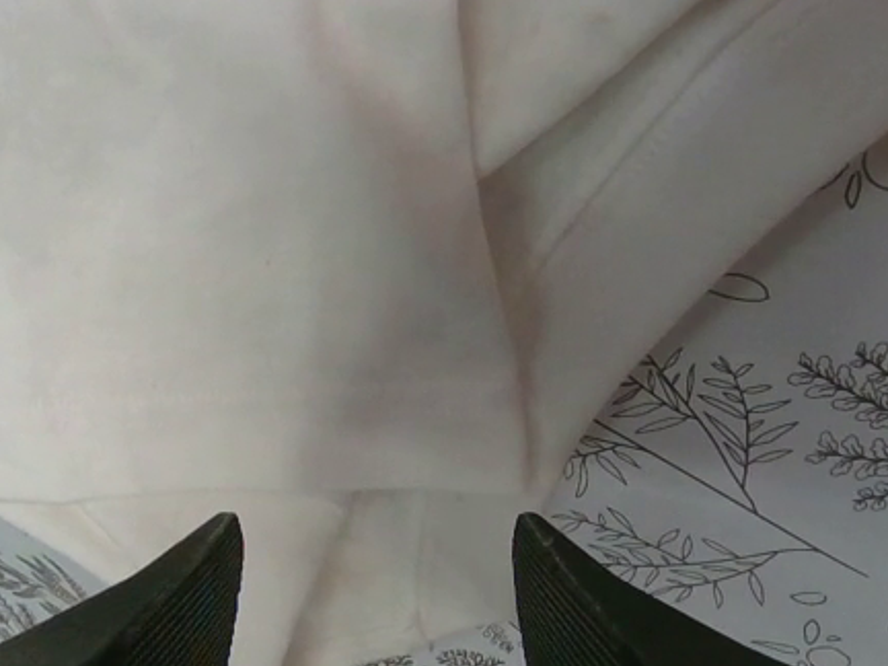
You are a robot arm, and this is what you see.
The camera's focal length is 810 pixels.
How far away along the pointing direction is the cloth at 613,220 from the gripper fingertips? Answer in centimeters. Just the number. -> 3.3
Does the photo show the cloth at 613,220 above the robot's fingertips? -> yes
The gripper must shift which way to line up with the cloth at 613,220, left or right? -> right
